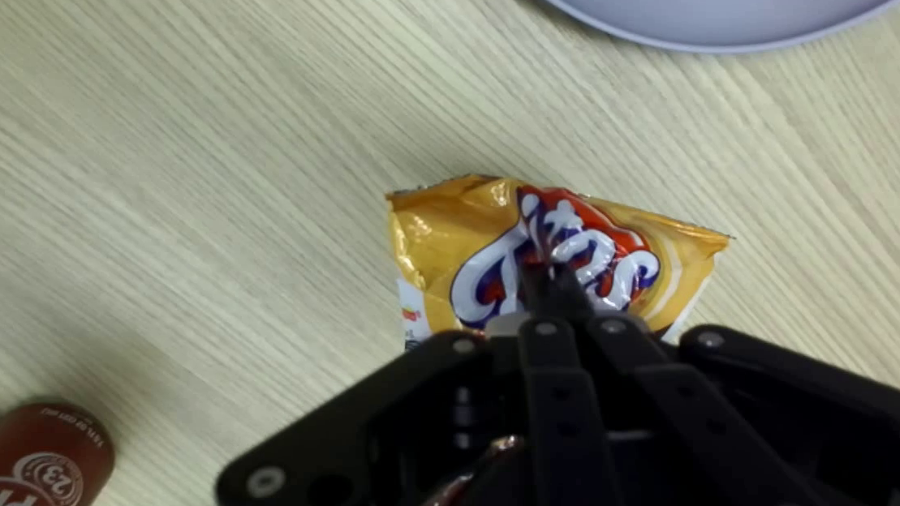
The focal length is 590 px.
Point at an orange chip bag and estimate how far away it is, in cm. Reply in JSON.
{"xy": [478, 223], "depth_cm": 17.3}
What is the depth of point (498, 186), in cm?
17.6
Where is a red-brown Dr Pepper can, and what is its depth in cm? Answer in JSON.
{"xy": [20, 489], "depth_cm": 23.3}
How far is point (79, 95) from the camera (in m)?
0.241
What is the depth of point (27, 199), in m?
0.252
